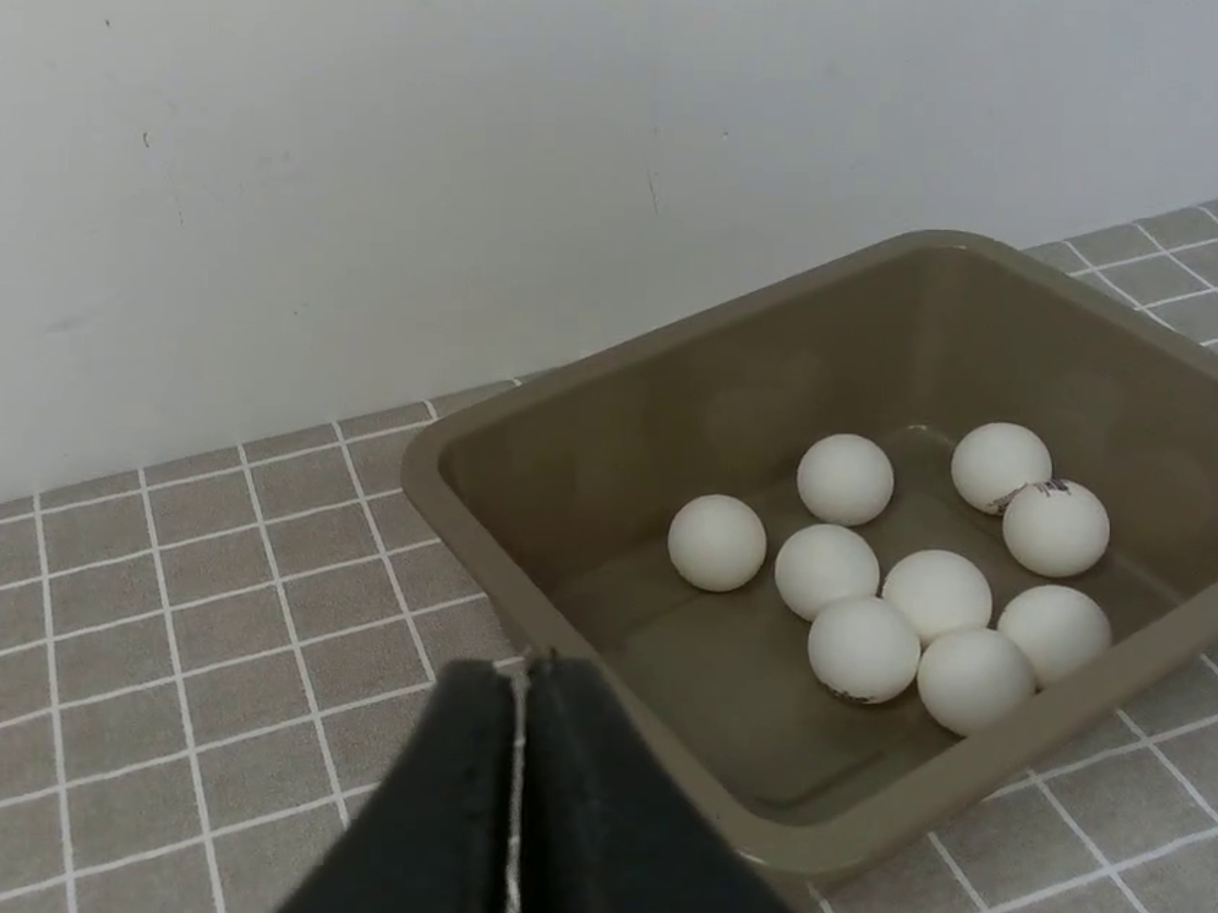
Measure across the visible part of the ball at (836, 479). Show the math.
Real size ≈ 4.0 cm
Edge pixels: (796, 479), (893, 479)
Size in the image = 893 − 796 = 97 px
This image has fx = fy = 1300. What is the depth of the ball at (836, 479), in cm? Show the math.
Distance = focal length × real size ÷ size in the image = 1300 × 4.0 ÷ 97 = 53.6 cm
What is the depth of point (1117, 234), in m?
0.766
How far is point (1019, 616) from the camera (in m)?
0.480
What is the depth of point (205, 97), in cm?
51.6
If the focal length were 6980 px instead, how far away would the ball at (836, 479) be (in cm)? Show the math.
Distance = focal length × real size ÷ size in the image = 6980 × 4.0 ÷ 97 = 287.8 cm
